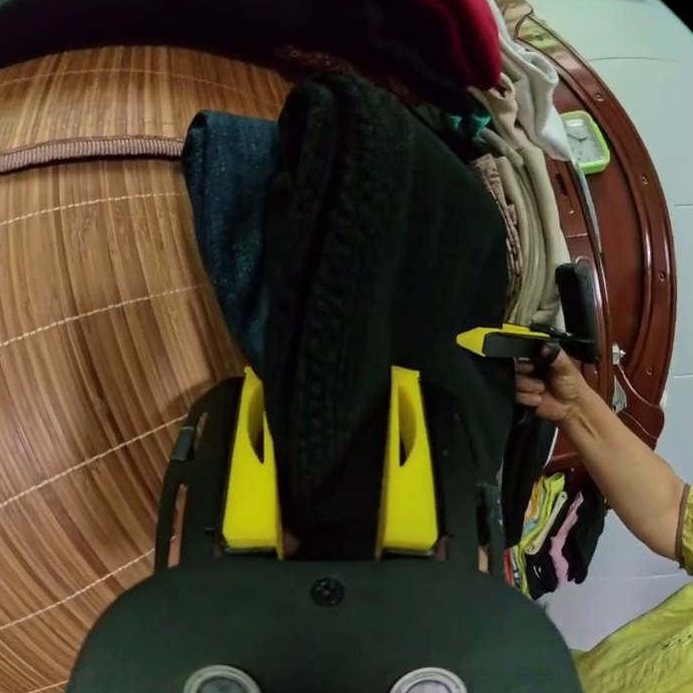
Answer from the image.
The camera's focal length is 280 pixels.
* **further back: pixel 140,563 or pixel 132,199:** Pixel 132,199
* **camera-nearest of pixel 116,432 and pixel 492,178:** Pixel 116,432
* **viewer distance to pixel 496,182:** 30cm
